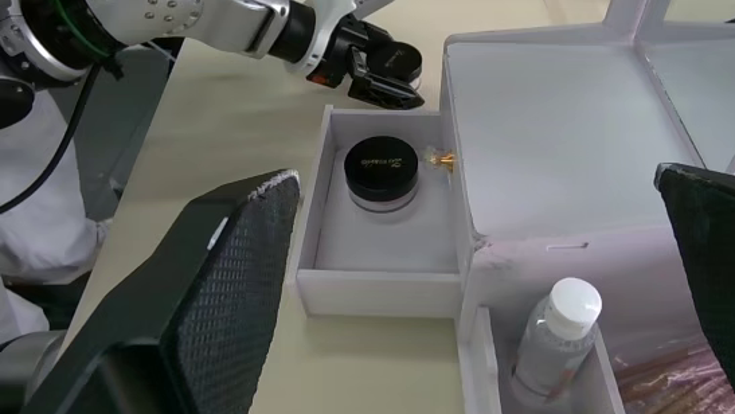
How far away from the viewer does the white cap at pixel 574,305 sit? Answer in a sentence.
Its depth is about 238 mm.
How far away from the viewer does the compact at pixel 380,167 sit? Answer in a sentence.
Its depth is about 371 mm.
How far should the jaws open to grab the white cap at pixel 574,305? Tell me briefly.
Around 21 mm across.
